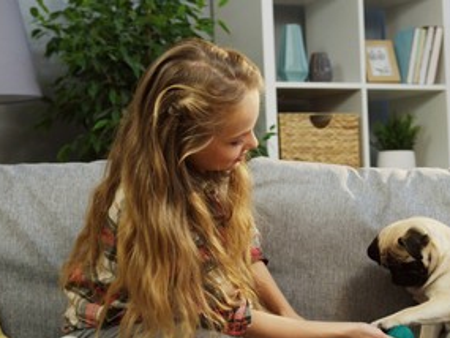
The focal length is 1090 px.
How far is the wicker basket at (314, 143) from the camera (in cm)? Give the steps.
Opposite edges: (277, 138), (361, 139)
Physical size ≈ 30.2 cm
Size in pixels = √((361 - 277)² + (139 - 138)²) = 84 px
Distance from the camera = focal length × physical size / size in pixels = 1090 × 30.2 / 84 = 391.9 cm
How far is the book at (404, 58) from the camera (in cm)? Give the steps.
Opposite edges: (410, 27), (402, 82)
Physical size ≈ 21.5 cm
Size in pixels = √((410 - 402)² + (82 - 27)²) = 56 px
Distance from the camera = focal length × physical size / size in pixels = 1090 × 21.5 / 56 = 418.5 cm
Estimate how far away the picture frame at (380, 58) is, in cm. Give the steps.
Opposite edges: (382, 39), (382, 82)
Physical size ≈ 16.5 cm
Size in pixels = 82 - 39 = 43 px
Distance from the camera = focal length × physical size / size in pixels = 1090 × 16.5 / 43 = 418.3 cm
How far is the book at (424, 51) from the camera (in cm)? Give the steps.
Opposite edges: (429, 26), (419, 84)
Physical size ≈ 22.6 cm
Size in pixels = √((429 - 419)² + (84 - 26)²) = 59 px
Distance from the camera = focal length × physical size / size in pixels = 1090 × 22.6 / 59 = 417.5 cm
